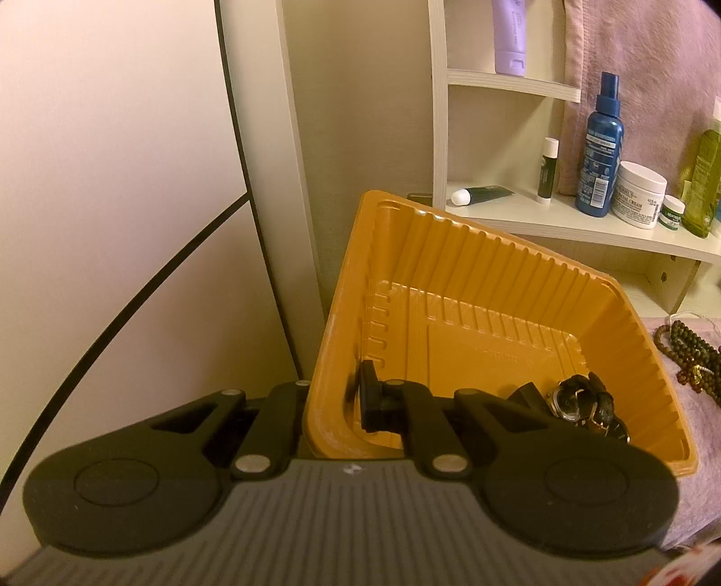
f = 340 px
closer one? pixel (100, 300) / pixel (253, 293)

pixel (100, 300)

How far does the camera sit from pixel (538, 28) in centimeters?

23.2

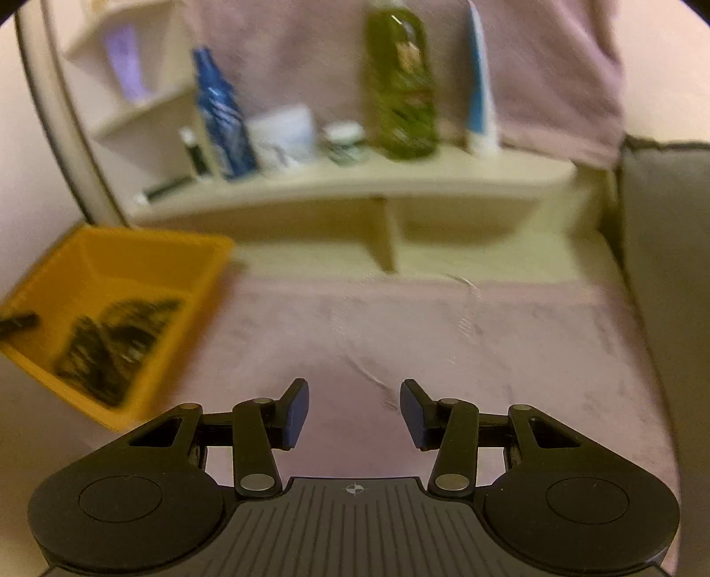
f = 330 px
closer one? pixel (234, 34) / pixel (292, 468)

pixel (292, 468)

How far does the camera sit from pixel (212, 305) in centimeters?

33.0

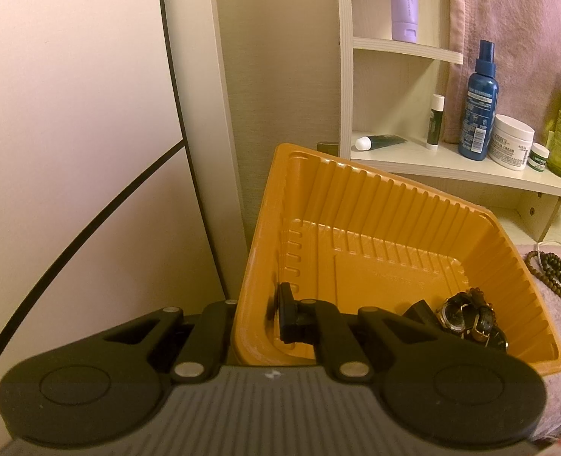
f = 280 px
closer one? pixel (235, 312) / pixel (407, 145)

pixel (235, 312)

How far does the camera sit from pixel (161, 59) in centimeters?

29.5

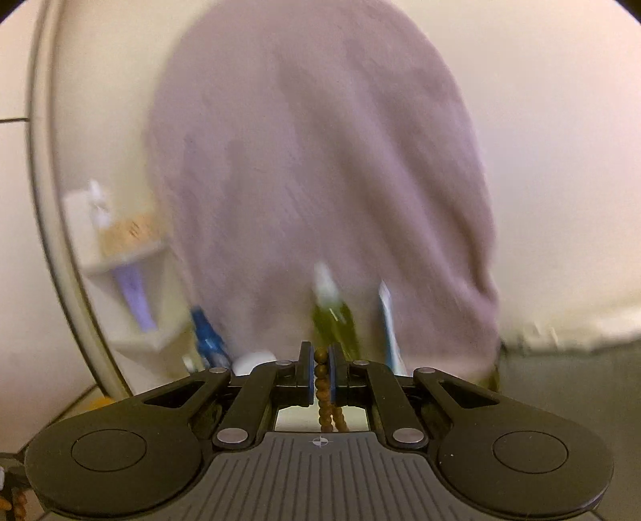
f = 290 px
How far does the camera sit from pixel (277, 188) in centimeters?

35.2

